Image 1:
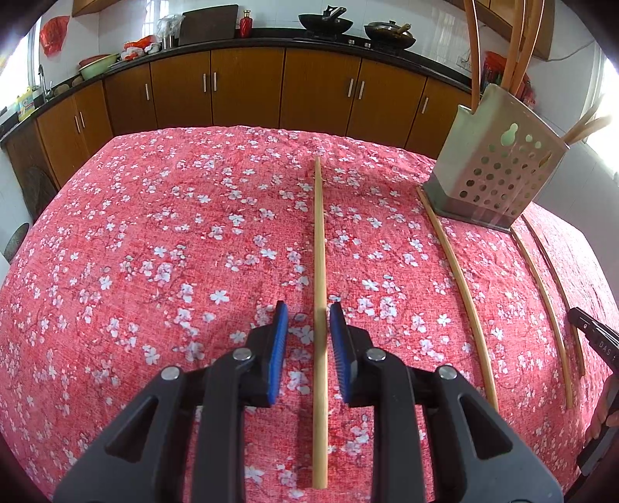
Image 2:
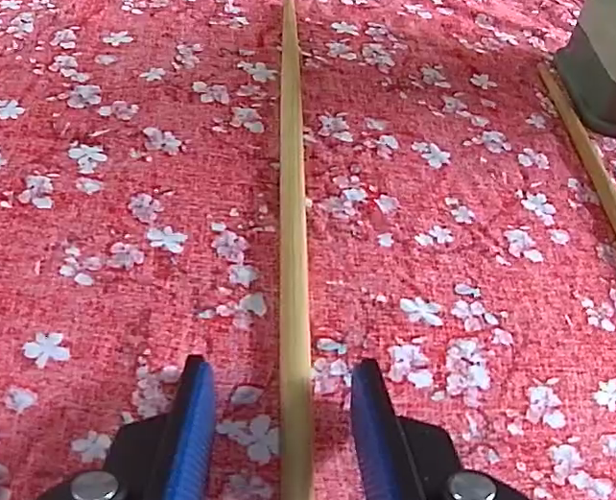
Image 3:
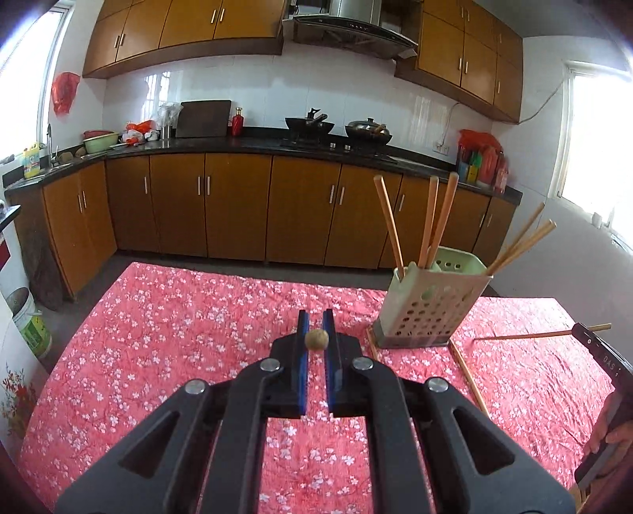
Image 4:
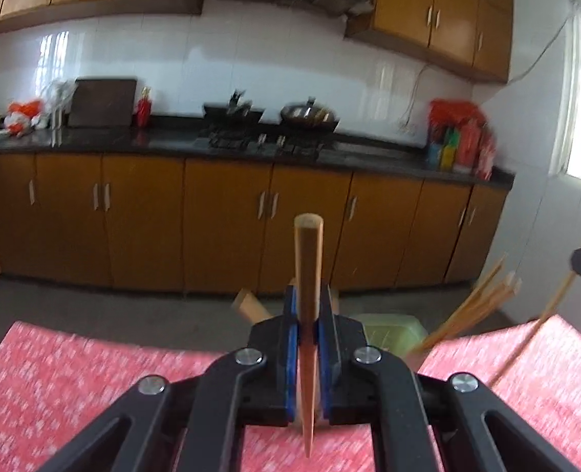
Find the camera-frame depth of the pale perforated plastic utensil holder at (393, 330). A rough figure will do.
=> 34 cm
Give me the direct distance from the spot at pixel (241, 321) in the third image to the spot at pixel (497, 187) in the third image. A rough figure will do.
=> 209 cm
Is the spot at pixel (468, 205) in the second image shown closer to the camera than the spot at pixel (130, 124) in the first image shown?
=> Yep
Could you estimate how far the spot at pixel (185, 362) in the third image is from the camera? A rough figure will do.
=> 25 cm
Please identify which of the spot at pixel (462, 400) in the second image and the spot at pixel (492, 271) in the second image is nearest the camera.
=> The spot at pixel (462, 400) in the second image
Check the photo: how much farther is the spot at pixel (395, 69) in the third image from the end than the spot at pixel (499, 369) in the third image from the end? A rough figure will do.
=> 8 cm
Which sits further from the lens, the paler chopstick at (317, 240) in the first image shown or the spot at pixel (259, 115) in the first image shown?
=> The spot at pixel (259, 115) in the first image shown
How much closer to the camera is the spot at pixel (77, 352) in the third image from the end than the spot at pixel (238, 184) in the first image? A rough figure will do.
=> 7 cm
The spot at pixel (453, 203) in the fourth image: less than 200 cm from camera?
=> Yep
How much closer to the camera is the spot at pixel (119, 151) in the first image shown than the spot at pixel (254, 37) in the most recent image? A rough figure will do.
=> 134 cm
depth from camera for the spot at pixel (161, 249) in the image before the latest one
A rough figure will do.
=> 141 cm
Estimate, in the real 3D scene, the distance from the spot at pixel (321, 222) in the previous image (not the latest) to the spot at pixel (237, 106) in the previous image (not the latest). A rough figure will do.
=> 112 cm
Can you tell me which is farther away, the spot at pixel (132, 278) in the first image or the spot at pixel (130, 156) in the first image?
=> The spot at pixel (130, 156) in the first image
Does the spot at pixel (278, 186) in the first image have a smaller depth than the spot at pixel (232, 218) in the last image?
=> Yep
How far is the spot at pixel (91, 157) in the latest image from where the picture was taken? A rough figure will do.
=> 114 cm
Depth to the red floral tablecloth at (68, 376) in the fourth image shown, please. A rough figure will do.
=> 33 cm
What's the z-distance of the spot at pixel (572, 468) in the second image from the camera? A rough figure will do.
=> 13 cm
